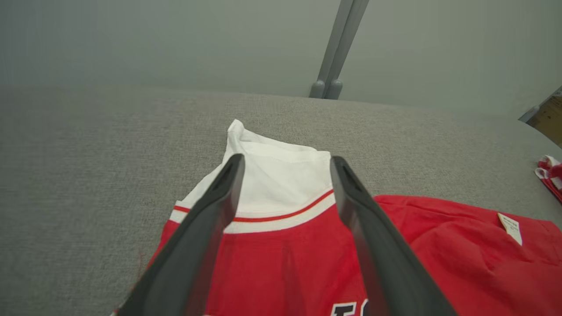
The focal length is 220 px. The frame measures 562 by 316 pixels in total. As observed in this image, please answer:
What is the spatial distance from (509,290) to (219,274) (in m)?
0.226

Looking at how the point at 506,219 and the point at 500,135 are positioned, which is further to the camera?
the point at 500,135

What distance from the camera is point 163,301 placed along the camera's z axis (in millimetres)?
51

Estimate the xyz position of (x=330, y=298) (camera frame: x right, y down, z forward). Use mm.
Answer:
(35, 103, 148)

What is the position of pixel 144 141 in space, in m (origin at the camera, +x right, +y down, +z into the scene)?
(-0.138, -0.011, 0.215)

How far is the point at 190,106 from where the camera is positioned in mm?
262

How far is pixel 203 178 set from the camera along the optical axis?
0.197 metres

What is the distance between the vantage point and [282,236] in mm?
171

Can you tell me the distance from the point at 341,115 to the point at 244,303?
24.6 cm

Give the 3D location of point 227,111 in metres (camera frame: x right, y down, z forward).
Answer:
(-0.066, -0.051, 0.267)

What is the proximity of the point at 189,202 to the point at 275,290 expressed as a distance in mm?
95

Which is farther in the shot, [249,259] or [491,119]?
[491,119]

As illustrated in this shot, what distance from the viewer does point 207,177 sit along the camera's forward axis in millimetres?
195

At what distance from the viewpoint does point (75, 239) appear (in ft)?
0.488

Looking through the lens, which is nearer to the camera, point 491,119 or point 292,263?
point 292,263

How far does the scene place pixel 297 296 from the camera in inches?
5.69

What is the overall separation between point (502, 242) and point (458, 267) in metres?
0.053

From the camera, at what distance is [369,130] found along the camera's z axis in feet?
0.934

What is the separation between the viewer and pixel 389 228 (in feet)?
0.226

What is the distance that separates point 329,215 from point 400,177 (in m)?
0.106

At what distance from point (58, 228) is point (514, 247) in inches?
14.77
